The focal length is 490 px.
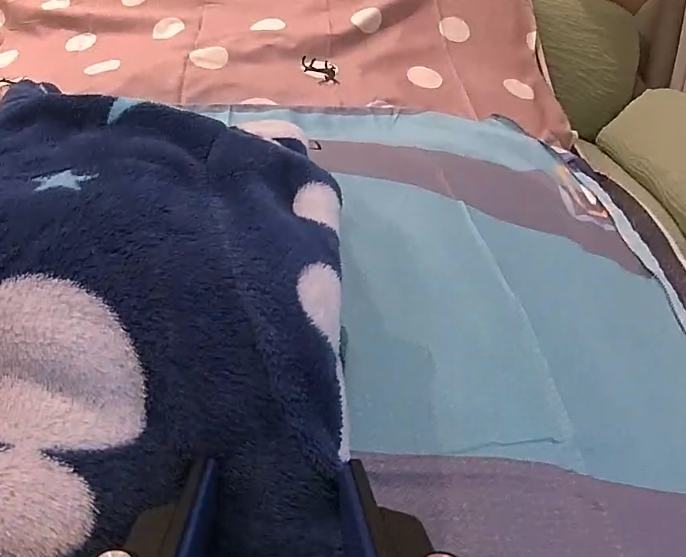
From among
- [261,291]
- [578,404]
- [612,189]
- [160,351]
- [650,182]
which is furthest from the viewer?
[650,182]

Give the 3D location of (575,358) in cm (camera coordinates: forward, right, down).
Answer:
(27.8, 14.7, 4.4)

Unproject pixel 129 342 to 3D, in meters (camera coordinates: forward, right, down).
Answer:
(0.120, -0.057, 0.016)

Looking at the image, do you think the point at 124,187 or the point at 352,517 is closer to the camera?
the point at 352,517

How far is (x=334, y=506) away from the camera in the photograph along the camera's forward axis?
0.104 m

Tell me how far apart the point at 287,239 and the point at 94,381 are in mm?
81

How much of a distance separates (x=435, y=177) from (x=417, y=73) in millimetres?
547

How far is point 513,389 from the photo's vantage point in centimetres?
22.8

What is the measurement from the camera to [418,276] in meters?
0.286

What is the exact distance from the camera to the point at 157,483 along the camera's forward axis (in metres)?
0.099

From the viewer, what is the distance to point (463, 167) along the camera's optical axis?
0.497 meters

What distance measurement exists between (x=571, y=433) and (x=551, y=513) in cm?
5.9

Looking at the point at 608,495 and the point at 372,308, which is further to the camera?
the point at 372,308

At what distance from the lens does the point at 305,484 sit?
0.349ft

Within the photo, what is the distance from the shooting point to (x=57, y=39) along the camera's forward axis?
0.862 m

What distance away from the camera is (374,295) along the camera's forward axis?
0.855ft

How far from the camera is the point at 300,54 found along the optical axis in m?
0.862

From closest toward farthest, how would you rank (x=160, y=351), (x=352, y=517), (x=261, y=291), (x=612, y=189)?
1. (x=352, y=517)
2. (x=160, y=351)
3. (x=261, y=291)
4. (x=612, y=189)

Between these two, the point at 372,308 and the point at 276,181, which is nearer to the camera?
the point at 276,181

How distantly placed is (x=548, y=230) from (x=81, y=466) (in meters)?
0.424

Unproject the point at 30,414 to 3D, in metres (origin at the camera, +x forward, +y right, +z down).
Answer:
(0.101, -0.079, 0.032)

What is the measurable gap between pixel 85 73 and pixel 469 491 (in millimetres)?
911
